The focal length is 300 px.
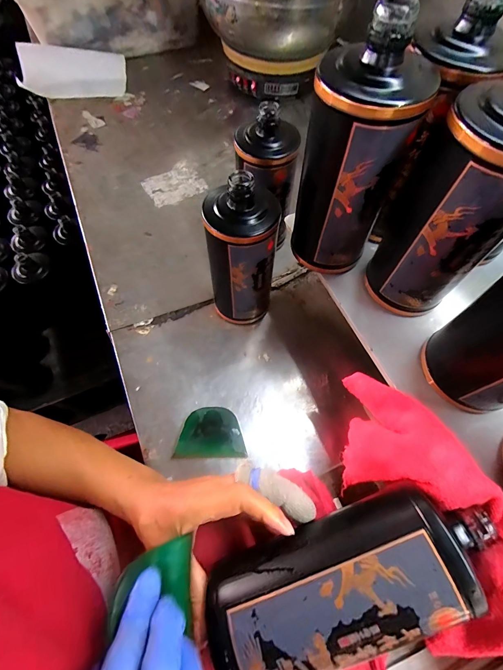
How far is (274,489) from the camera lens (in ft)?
0.780

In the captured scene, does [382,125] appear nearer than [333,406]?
Yes

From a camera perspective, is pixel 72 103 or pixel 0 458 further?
pixel 72 103

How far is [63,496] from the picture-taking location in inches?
11.03

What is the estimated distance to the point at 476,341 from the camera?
9.06 inches

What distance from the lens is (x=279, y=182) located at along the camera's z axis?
0.368m

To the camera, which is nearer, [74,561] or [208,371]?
[74,561]

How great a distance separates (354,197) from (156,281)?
1.046ft

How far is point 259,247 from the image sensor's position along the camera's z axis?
1.011 feet

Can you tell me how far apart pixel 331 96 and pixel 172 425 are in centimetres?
34.4

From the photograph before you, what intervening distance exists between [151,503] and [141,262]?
1.144ft

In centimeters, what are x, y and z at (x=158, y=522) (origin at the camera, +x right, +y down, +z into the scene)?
(-7.4, 14.9, 24.4)

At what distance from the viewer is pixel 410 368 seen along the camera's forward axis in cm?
28.5

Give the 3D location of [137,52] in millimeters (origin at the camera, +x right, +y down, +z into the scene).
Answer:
(-274, -682, 727)

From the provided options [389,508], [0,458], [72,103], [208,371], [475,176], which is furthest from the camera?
[72,103]

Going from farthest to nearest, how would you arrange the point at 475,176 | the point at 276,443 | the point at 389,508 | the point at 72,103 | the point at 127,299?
the point at 72,103 → the point at 127,299 → the point at 276,443 → the point at 389,508 → the point at 475,176

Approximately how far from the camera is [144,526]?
248mm

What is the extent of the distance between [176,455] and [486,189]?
363 mm

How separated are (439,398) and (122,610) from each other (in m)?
0.277

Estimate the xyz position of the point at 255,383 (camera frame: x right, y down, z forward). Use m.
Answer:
(0.006, 0.062, 0.391)

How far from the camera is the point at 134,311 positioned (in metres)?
0.434

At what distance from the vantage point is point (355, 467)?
28.6 centimetres

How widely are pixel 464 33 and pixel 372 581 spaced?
37.1 cm
